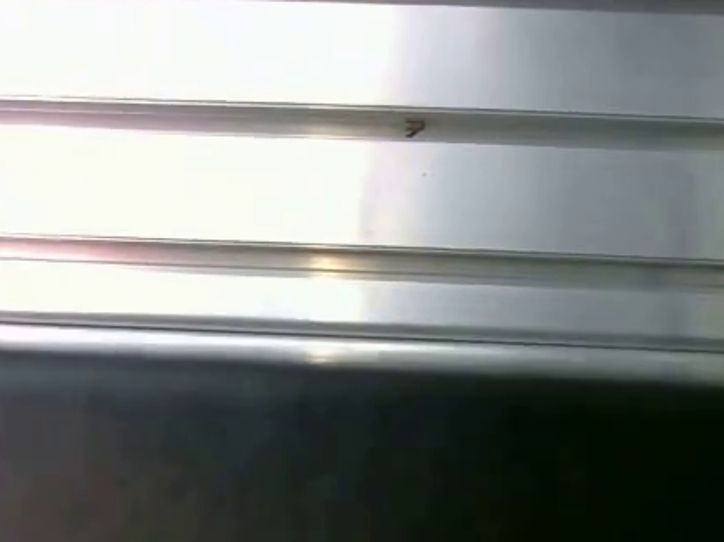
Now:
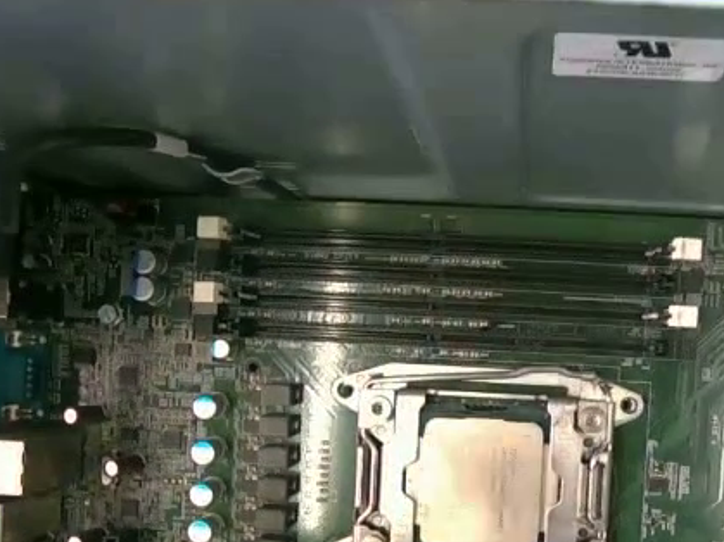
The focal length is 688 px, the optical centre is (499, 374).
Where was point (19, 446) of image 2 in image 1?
out of view
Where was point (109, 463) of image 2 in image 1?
out of view
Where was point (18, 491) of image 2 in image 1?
out of view
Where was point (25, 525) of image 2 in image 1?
out of view
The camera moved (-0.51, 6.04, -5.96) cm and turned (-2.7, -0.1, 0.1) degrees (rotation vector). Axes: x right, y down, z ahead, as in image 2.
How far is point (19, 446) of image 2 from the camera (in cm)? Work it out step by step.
Same point in image 1: out of view, so can't triangulate
Depth by eye: about 20.5 cm
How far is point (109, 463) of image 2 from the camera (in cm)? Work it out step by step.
Same point in image 1: out of view, so can't triangulate
Depth by eye: about 22.3 cm
